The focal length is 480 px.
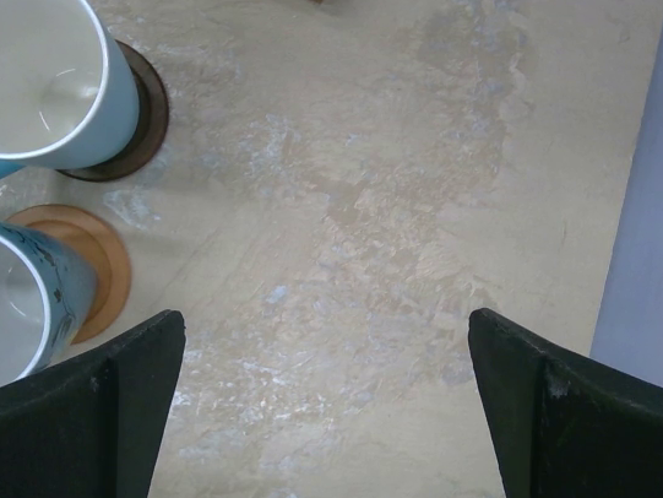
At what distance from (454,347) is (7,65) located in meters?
0.326

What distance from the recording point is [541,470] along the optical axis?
0.098 metres

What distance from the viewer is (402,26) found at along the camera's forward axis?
33.6cm

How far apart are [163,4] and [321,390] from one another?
0.278 meters

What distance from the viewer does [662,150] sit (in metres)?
0.366

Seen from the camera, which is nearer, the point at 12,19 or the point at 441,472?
the point at 12,19

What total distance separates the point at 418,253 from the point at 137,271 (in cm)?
19.3

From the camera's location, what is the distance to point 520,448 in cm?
11.0

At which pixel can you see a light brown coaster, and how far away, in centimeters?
(101, 272), 30.5 centimeters

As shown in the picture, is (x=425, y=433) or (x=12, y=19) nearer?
(x=12, y=19)

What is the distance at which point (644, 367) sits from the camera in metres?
0.346

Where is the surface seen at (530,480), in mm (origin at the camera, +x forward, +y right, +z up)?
(104, 44, -51)

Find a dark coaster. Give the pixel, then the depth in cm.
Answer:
(150, 113), 30.7 cm

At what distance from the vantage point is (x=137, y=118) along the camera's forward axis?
28.0 centimetres

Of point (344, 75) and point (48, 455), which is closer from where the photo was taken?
point (48, 455)

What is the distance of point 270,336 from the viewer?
1.089 ft

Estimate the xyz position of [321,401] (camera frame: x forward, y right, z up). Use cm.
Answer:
(34.0, -0.7, -10.9)

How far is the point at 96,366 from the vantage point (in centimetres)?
9.6

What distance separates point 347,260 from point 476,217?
0.328 feet
